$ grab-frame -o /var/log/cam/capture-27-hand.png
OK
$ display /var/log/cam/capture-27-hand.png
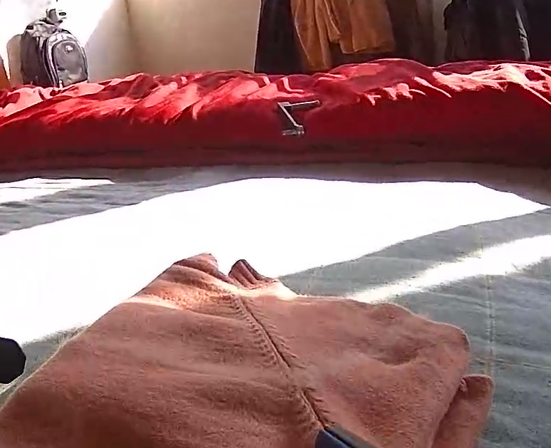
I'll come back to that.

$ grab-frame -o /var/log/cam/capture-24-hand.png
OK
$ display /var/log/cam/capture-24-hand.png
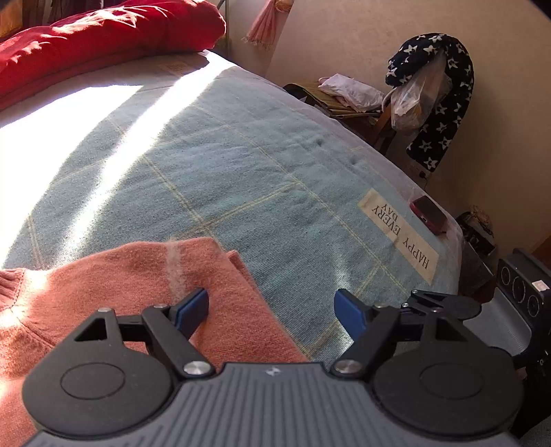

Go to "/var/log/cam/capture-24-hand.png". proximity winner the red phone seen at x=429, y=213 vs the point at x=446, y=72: the red phone seen at x=429, y=213
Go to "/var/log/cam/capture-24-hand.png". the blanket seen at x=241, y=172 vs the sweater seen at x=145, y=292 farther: the blanket
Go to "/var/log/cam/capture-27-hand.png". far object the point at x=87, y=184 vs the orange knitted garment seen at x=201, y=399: the point at x=87, y=184
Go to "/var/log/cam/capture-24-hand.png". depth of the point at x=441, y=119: 790 mm
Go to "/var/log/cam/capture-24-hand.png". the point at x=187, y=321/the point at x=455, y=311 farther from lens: the point at x=455, y=311
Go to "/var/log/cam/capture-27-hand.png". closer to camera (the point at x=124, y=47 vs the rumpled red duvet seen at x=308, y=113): the rumpled red duvet seen at x=308, y=113
